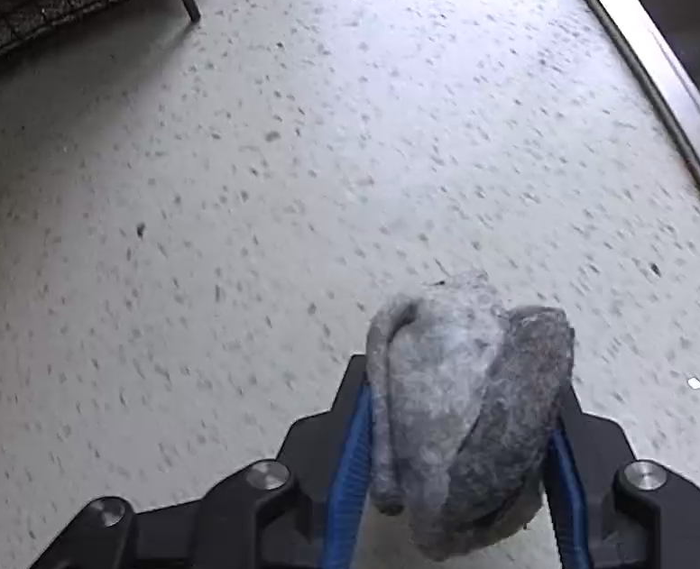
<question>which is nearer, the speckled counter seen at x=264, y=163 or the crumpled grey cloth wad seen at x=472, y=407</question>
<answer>The crumpled grey cloth wad.</answer>
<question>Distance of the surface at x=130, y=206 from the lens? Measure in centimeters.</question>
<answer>Approx. 17 centimeters.</answer>
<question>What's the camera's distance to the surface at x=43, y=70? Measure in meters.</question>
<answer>Approx. 0.19 meters.</answer>
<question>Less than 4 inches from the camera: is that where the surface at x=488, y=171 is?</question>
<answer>No.</answer>
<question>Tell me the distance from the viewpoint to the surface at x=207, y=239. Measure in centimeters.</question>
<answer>Approx. 17 centimeters.</answer>
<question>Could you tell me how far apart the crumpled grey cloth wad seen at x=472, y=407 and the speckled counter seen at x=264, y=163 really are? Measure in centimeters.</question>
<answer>Approx. 11 centimeters.</answer>
